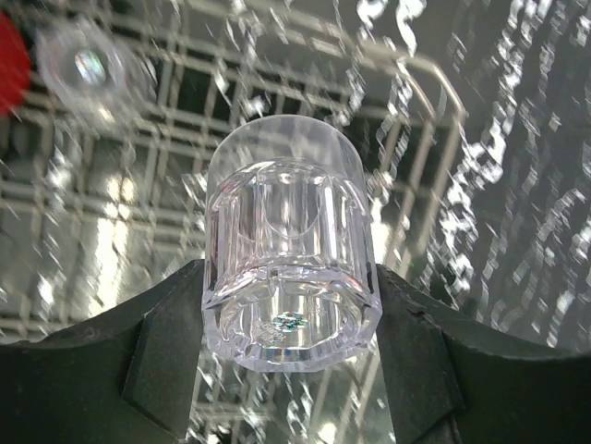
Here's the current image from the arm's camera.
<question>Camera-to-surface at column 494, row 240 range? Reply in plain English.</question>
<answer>42.9 cm or so.</answer>
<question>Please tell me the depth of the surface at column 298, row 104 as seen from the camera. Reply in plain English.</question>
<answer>The camera is 33.1 cm from the surface at column 298, row 104.</answer>
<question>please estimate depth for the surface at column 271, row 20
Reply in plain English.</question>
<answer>Depth: 31.0 cm.</answer>
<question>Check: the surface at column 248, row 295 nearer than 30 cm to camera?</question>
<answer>Yes</answer>
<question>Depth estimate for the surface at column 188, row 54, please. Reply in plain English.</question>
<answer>Roughly 29.6 cm.</answer>
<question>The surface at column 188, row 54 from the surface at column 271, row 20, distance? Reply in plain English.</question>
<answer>I'd say 7.8 cm.</answer>
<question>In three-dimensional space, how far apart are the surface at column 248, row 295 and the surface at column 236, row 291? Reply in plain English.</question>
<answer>~0.4 cm</answer>
